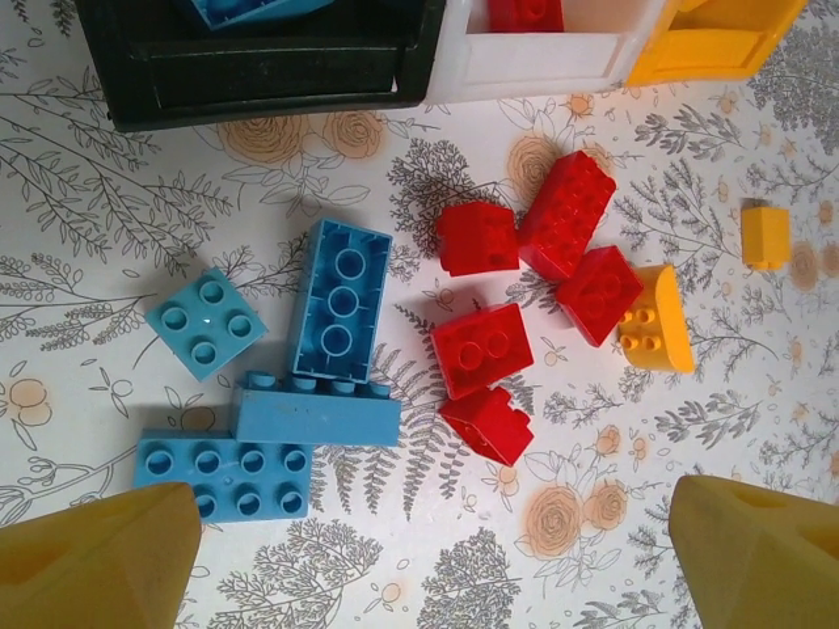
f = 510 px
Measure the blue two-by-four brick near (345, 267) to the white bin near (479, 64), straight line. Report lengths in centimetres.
I get 10.6 cm.
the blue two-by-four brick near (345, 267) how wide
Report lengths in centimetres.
It measures about 3.4 cm.
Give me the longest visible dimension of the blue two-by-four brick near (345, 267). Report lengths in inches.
It's about 2.5 in long.
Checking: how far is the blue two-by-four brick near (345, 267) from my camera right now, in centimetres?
21.6 cm from the camera.
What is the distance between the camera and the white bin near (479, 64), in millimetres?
Approximately 220 mm.
